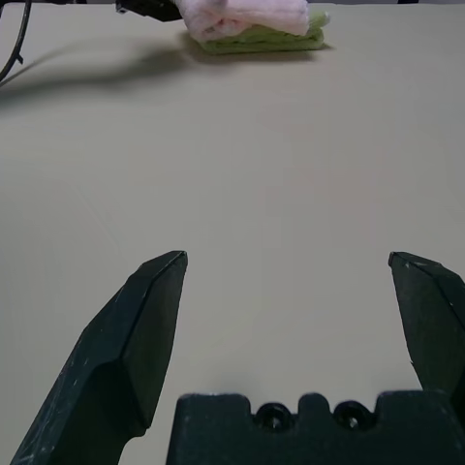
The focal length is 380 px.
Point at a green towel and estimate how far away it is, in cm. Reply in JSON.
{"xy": [259, 38], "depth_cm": 49.1}
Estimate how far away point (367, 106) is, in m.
0.39
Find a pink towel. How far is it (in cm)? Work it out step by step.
Location: (211, 19)
Edges: (184, 20), (307, 20)
Apparent span = 307 - 184 = 123 px
Real span ≈ 15.0 cm
Depth = focal length × real span / apparent span = 380 × 15.0 / 123 = 46.3 cm
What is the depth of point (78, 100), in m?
0.35
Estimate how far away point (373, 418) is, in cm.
6.0
